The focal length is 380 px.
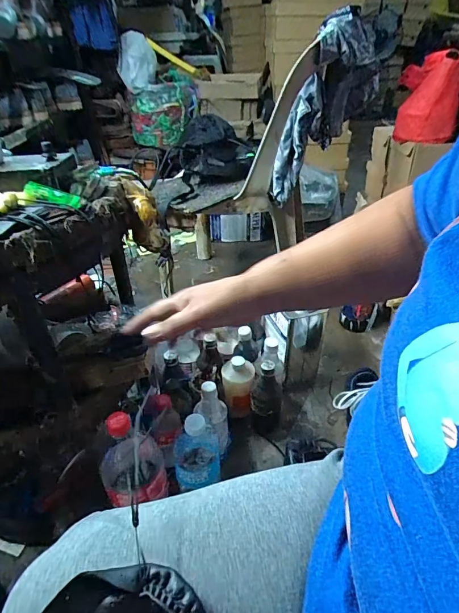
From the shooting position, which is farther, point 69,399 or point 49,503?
point 49,503

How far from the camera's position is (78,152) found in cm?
161.5

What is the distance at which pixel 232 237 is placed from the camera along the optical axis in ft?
5.423

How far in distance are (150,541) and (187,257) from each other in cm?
135.3

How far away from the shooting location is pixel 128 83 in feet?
5.410

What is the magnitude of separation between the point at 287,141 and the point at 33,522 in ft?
3.212

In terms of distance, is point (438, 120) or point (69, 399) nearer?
point (69, 399)

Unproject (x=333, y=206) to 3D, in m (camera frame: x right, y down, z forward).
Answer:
(0.462, -0.444, 1.692)

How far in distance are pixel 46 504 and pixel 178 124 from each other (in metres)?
1.550

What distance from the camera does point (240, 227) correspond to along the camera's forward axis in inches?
62.87

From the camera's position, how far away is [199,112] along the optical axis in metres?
1.760

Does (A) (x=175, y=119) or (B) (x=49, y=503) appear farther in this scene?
(A) (x=175, y=119)

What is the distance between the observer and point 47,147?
0.535 m

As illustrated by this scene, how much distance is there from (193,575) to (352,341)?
90.9 cm

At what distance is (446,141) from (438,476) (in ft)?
3.377

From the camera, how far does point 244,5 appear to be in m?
1.902

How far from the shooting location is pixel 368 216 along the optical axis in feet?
1.196

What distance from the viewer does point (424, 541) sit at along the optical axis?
0.144m

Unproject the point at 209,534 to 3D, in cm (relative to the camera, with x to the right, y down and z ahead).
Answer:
(-1.4, 16.0, 26.8)

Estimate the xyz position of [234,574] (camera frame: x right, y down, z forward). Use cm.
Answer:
(0.3, 17.5, 25.0)

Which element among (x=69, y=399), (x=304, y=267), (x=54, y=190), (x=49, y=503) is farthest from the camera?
(x=49, y=503)

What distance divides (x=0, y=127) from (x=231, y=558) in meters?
1.378

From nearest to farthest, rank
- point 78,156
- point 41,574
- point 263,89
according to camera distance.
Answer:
point 41,574 → point 78,156 → point 263,89
